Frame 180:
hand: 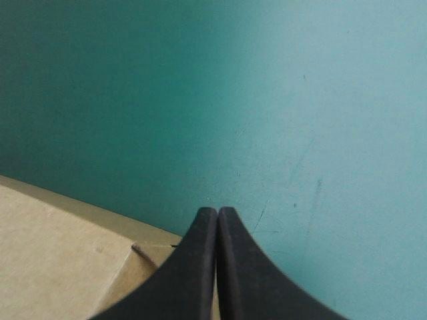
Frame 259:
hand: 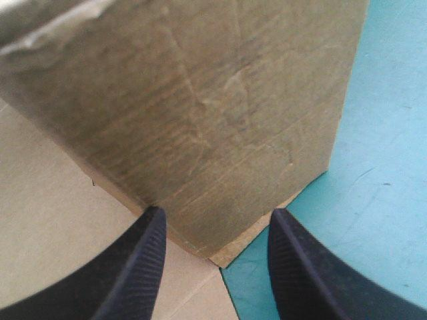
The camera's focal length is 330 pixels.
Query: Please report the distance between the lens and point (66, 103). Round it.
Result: 3 in
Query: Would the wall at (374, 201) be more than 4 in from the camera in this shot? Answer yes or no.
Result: Yes
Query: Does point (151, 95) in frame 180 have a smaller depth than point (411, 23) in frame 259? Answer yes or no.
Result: No
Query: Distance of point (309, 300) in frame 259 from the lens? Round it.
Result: 3 in
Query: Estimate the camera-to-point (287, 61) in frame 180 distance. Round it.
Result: 17 in
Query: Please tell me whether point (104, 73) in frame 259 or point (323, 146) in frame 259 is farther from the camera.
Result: Point (323, 146) in frame 259
